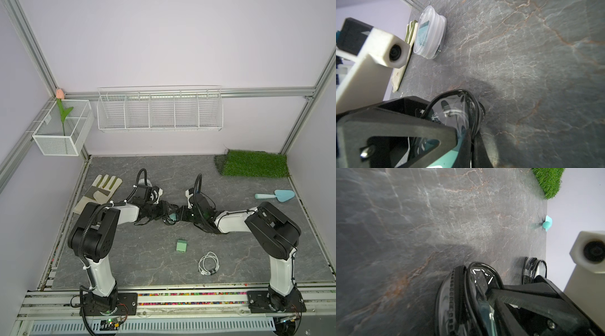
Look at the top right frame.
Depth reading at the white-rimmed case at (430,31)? About 186 mm
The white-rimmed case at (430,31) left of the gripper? Yes
